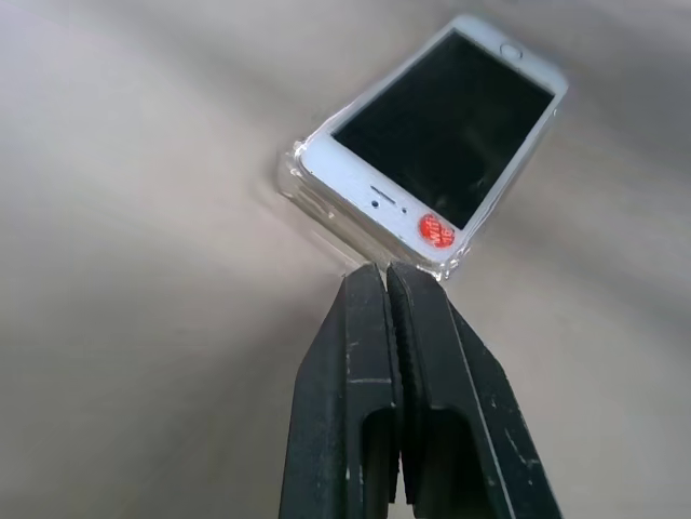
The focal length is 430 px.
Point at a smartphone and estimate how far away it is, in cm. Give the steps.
Location: (418, 159)
Endpoints: (362, 94), (504, 189)
Span in the image = sqrt((504 - 362)**2 + (189 - 94)**2) = 171 px
Actual span ~ 5.5 cm
Distance = focal length * actual span / span in the image = 430 * 5.5 / 171 = 13.8 cm
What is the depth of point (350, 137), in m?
0.13
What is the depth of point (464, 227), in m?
0.12
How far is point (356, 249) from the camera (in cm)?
12.2
